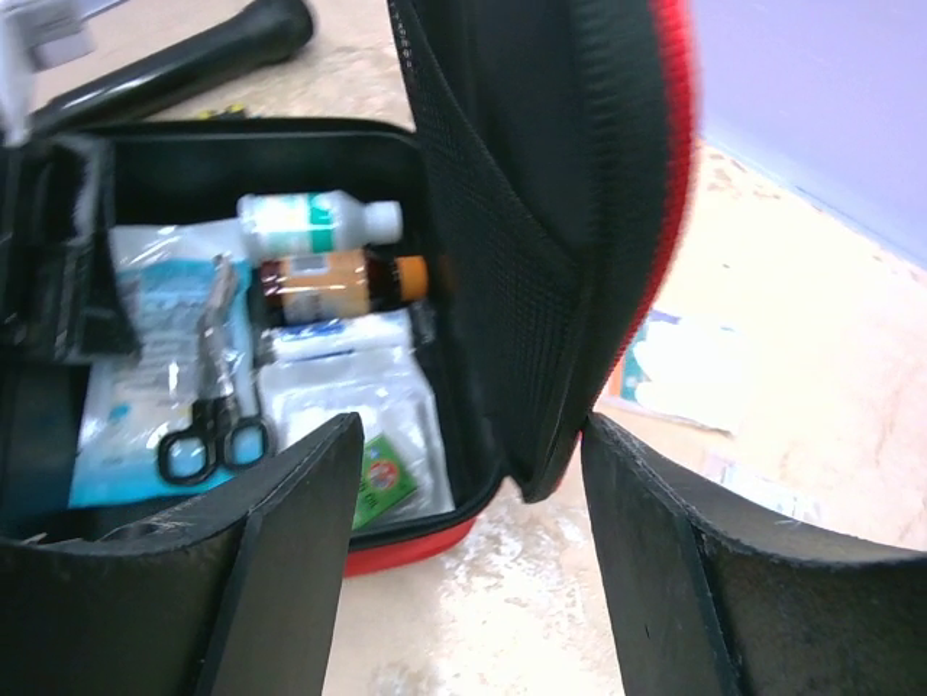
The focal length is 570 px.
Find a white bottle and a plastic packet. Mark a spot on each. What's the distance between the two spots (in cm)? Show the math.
White bottle: at (287, 224), depth ≈ 35.2 cm
Plastic packet: at (139, 399), depth ≈ 31.0 cm
Difference across the image ≈ 12.5 cm
Depth difference = 35.2 - 31.0 = 4.2 cm
Distance = √(difference across the image² + depth difference²) = √(12.5² + 4.2²) = 13.2 cm
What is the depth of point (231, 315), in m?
0.343
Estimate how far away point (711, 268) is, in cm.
46.1
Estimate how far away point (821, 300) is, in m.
0.466
